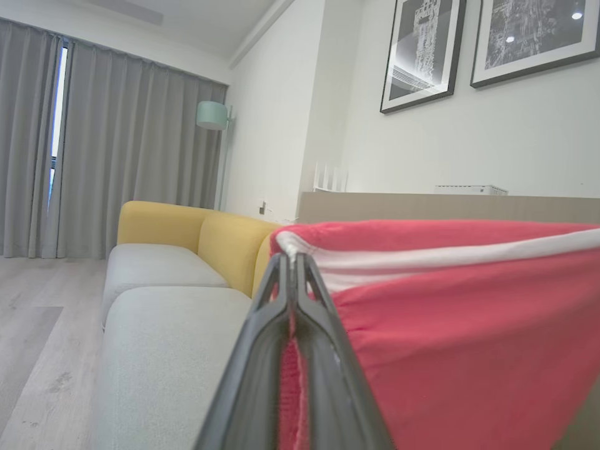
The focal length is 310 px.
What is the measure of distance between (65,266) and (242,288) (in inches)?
78.90

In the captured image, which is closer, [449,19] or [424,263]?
[424,263]

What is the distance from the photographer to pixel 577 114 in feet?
3.180

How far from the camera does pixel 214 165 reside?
11.557ft

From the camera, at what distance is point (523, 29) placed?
1.104 meters

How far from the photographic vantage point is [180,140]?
331.0 centimetres

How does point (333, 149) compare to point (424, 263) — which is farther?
point (333, 149)

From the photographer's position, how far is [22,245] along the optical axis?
2641 mm

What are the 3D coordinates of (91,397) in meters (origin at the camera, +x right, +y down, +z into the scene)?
(-0.754, 0.623, 1.026)

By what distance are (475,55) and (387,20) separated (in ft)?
2.398

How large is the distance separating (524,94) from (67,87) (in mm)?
3501

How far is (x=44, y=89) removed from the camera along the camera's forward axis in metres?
2.665

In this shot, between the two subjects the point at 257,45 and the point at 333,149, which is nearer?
the point at 333,149

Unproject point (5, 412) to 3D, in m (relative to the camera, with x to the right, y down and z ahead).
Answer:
(-0.943, 0.599, 0.868)

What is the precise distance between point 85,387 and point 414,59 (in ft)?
6.625

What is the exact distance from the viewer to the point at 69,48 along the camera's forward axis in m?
2.746

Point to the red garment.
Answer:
(483, 337)

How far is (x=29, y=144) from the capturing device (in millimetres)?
2630
